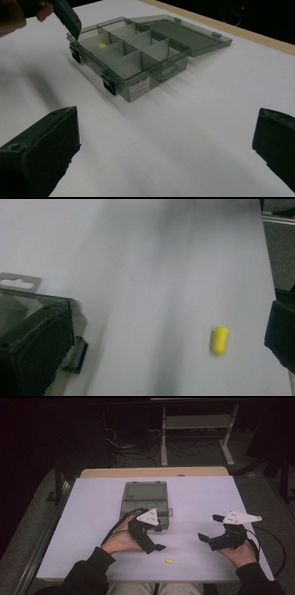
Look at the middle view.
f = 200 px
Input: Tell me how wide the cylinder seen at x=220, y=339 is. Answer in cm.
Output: I'd say 1.3 centimetres.
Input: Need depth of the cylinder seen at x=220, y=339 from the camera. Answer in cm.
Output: It's 18.0 centimetres away.
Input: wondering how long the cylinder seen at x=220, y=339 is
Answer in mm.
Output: Somewhere around 24 millimetres.
